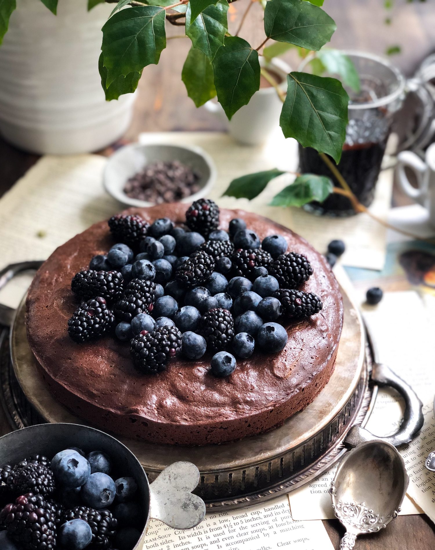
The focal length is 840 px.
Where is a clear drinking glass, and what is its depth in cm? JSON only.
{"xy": [360, 133], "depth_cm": 74.9}
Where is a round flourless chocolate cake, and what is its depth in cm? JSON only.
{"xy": [183, 379], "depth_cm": 55.7}
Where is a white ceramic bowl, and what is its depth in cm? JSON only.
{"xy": [152, 155], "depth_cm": 80.9}
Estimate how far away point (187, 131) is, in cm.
88.5
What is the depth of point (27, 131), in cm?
81.8
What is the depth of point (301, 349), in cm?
57.5
